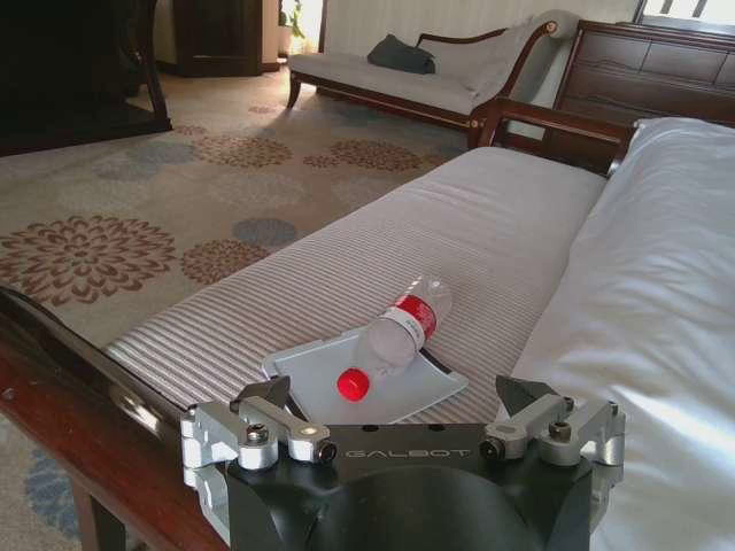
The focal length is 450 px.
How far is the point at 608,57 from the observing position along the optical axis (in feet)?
8.363

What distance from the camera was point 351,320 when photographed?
24.14 inches

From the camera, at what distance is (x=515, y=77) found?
259.5cm

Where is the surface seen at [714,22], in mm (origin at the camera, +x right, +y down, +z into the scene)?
(1965, -1489, 2588)

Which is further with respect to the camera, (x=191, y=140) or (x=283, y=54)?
(x=283, y=54)

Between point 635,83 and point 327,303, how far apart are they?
2.701m

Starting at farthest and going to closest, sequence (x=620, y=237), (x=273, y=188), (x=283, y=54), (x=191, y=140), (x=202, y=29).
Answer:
(x=283, y=54) → (x=202, y=29) → (x=191, y=140) → (x=273, y=188) → (x=620, y=237)

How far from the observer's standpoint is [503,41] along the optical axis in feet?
9.429

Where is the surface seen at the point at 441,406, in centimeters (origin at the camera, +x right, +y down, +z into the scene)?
(7.6, 13.5, 49.1)

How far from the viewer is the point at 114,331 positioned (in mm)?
1175

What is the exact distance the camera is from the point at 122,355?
50.9cm

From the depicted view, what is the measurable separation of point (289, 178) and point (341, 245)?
5.055 feet

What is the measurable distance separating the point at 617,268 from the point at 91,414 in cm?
51.7

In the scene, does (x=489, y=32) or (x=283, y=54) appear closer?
(x=489, y=32)

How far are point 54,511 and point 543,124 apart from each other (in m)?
1.624

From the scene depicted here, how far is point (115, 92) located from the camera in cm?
263.3

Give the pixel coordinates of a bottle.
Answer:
(400, 332)

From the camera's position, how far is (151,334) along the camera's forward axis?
1.786ft

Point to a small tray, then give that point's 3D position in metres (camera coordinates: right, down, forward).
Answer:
[442, 388], at (0.081, 0.120, 0.511)
